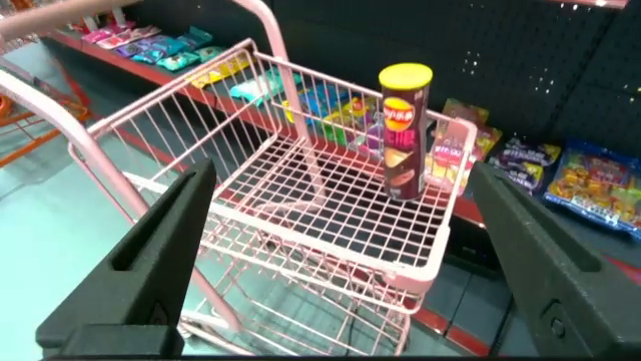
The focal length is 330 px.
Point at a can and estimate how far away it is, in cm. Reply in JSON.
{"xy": [406, 76], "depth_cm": 43.2}
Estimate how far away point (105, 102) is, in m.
1.971
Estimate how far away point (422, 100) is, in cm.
43.3
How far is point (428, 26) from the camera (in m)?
0.790
